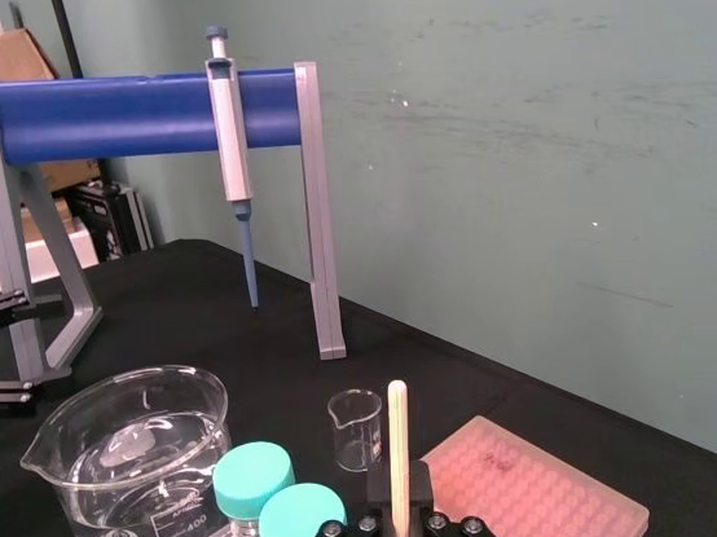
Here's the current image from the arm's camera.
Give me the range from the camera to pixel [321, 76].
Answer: Somewhere near 36.5 inches.
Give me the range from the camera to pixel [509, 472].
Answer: Somewhere near 11.7 inches.
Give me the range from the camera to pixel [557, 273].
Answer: Somewhere near 28.4 inches.
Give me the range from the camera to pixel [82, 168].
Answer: Somewhere near 66.1 inches.
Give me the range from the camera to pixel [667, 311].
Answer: Somewhere near 24.6 inches.
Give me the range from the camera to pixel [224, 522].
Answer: Somewhere near 10.0 inches.
